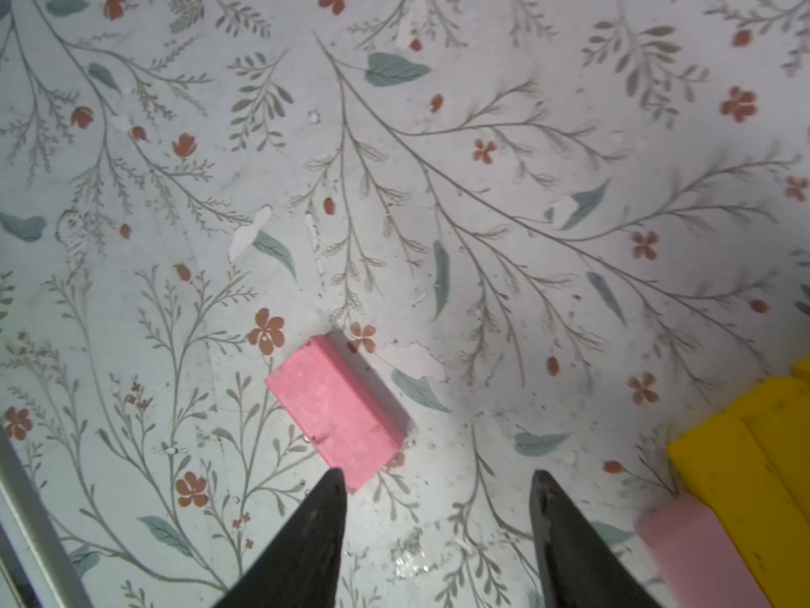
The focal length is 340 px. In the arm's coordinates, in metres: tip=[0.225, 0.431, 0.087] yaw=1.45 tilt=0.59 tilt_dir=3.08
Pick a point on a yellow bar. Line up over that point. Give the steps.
Yellow bar: pixel (720, 461)
Going straight down, the gripper lands at: (445, 435)
Gap right in the image ~ 0.114 m
Gap up in the image ~ -0.004 m
Image right, in the arm's axes = (cos(yaw), sin(yaw)) = (cos(1.45), sin(1.45)) = (0.121, 0.993)
Image up, in the arm's axes = (-sin(yaw), cos(yaw)) = (-0.993, 0.121)
Move = gap right * image right + gap up * image up = 0.114 * (0.121, 0.993) + (-0.004) * (-0.993, 0.121) = (0.018, 0.113) m
New position = tip + move = (0.225, 0.431) + (0.018, 0.113) = (0.243, 0.544) m
Distance to move = sqrt(0.018**2 + 0.113**2) = 0.114 m
Lined up before the move (within 0.02 m)? 0.114 >= 0.02, so no
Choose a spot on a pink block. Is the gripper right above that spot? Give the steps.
Pink block: pixel (332, 406)
Going straight down, the gripper lands at: (445, 435)
Gap right in the image ~ -0.049 m
Gap up in the image ~ 0.014 m
Image right, in the arm's axes = (cos(yaw), sin(yaw)) = (cos(1.45), sin(1.45)) = (0.121, 0.993)
Image up, in the arm's axes = (-sin(yaw), cos(yaw)) = (-0.993, 0.121)
Move = gap right * image right + gap up * image up = -0.049 * (0.121, 0.993) + 0.014 * (-0.993, 0.121) = (-0.020, -0.047) m
New position = tip + move = (0.225, 0.431) + (-0.020, -0.047) = (0.205, 0.384) m
Distance to move = sqrt((-0.020)**2 + (-0.047)**2) = 0.051 m
Lined up (within 0.02 m)? 0.051 >= 0.02, so no
